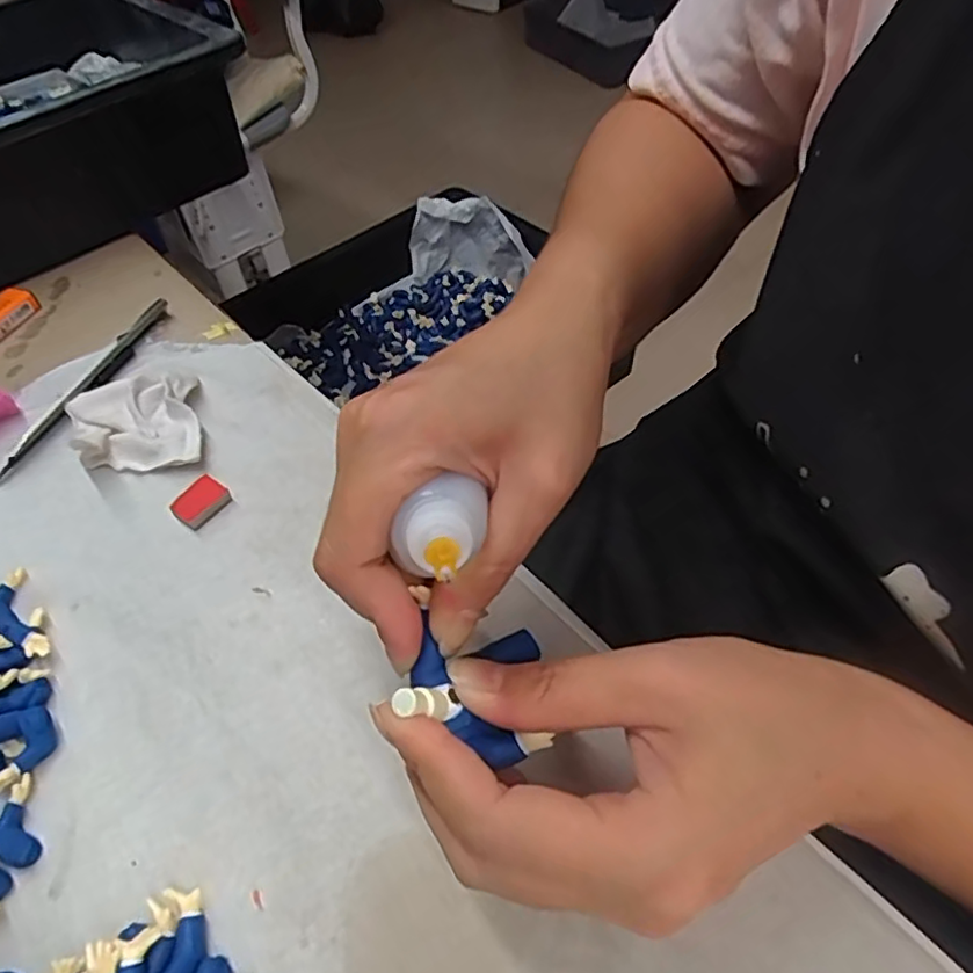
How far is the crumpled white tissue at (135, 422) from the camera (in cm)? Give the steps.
Edges: (72, 424), (201, 424)
True span ≈ 6.2 cm
Apparent span = 201 - 72 = 129 px
Focal length ≈ 690 px
Distance from the camera = focal length × true span / apparent span = 690 × 6.2 / 129 = 33.2 cm
